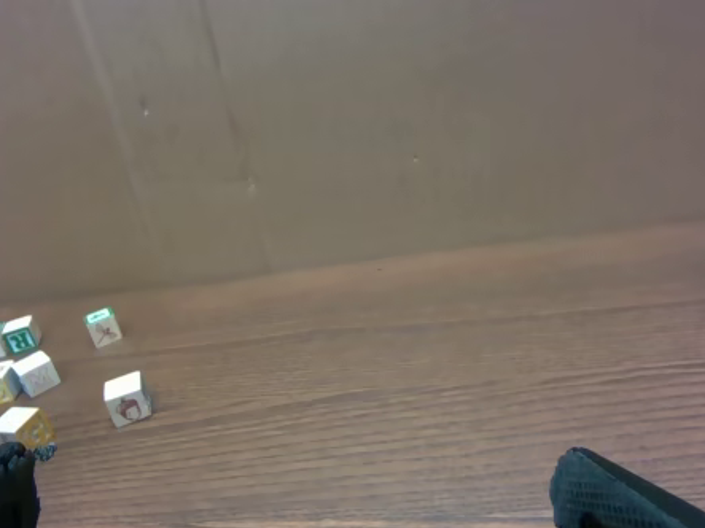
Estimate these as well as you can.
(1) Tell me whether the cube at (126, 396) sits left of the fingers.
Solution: Yes
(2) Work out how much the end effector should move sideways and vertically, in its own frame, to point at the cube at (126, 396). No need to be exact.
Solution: 15 centimeters to the left, 18 centimeters down
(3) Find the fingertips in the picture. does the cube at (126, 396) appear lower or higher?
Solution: Higher
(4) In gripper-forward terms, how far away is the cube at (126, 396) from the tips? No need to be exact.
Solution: ~27 centimeters
